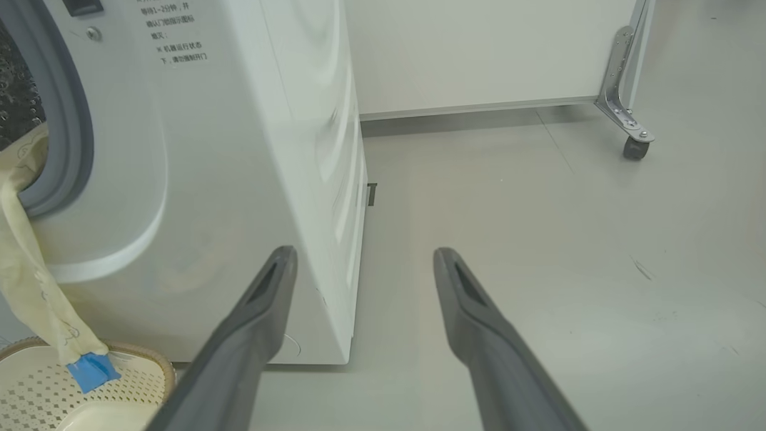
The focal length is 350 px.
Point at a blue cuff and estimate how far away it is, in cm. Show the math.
Position in the image: (92, 370)
Endpoints: (76, 381), (110, 361)
Size in the image = √((110 - 76)² + (381 - 361)²) = 39 px
Actual size ≈ 3.9 cm
Depth = focal length · actual size / size in the image = 350 · 3.9 / 39 = 35.0 cm
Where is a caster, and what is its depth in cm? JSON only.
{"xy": [635, 147], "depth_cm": 65.9}
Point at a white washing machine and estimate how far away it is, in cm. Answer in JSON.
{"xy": [178, 65], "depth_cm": 18.5}
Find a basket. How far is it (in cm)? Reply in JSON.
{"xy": [28, 413], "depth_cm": 39.4}
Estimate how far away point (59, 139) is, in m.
0.241
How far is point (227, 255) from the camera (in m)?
0.292
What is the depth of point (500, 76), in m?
0.733
